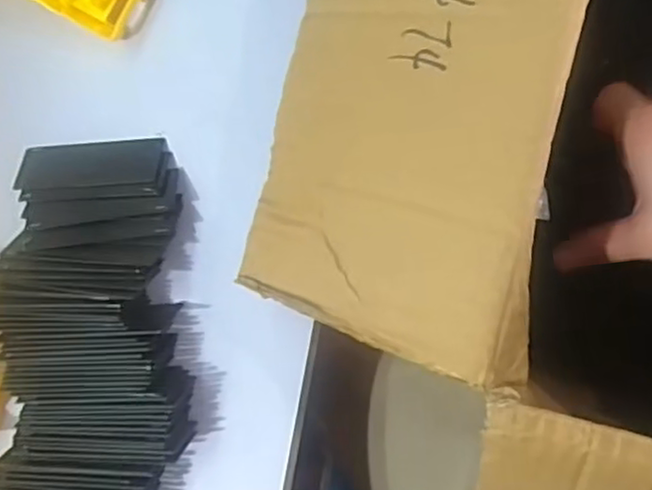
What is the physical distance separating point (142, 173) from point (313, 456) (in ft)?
2.052

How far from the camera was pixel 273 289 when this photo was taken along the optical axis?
1.143ft

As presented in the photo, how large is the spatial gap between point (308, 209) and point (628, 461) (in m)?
0.184

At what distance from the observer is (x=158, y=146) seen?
40.8 cm

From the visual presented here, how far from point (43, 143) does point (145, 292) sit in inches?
4.73

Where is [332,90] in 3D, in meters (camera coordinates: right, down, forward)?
(0.004, -0.076, 0.326)

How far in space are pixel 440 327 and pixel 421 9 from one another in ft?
0.470

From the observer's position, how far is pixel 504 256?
0.264 meters

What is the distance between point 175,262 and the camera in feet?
1.321

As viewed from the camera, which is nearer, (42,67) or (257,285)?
(257,285)

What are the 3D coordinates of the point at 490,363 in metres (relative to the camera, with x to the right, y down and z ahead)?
(0.069, 0.050, 0.273)

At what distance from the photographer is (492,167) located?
26.6 centimetres

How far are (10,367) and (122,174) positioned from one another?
130 millimetres

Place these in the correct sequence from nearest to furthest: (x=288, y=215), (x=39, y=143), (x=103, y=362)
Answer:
(x=288, y=215) → (x=103, y=362) → (x=39, y=143)

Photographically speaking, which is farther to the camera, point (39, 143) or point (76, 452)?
point (39, 143)

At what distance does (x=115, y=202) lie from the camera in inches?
15.93

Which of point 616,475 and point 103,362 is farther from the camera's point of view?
point 103,362

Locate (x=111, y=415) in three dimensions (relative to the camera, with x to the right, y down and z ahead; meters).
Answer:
(-0.120, 0.096, 0.385)

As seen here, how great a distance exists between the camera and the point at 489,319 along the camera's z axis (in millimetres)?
270

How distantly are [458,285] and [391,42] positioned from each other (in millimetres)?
118

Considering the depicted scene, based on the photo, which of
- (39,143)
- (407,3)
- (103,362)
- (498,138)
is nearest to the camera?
(498,138)

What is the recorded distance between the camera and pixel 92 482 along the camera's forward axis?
38.8 centimetres

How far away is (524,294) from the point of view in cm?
27.1
